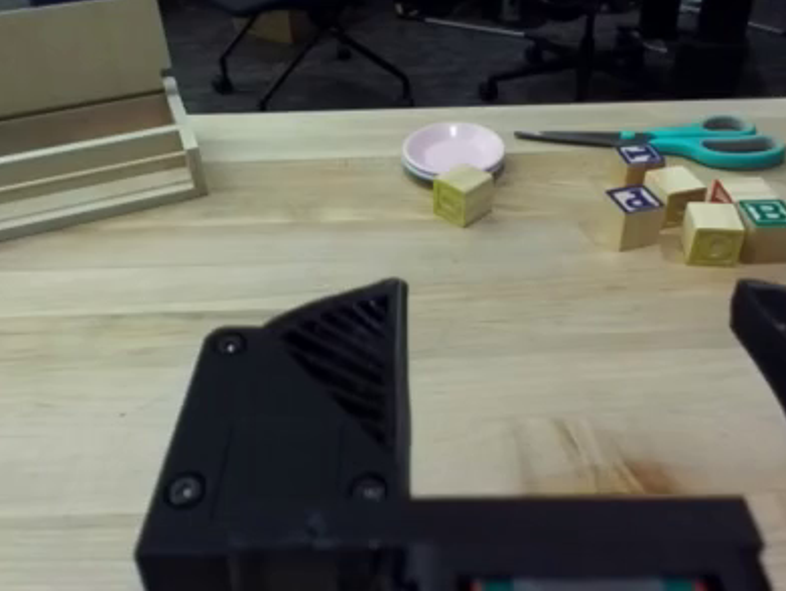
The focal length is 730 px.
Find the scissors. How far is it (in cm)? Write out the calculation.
Location: (724, 144)
Edge pixels: (553, 142), (782, 142)
Span in pixels = 782 − 553 = 229 px
True span ≈ 18.0 cm
Distance = focal length × true span ÷ span in pixels = 730 × 18.0 ÷ 229 = 57.4 cm
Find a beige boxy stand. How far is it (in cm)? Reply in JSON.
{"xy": [115, 164], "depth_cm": 55.6}
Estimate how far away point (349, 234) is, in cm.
51.3
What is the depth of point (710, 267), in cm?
47.5
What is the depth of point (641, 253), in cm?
48.9
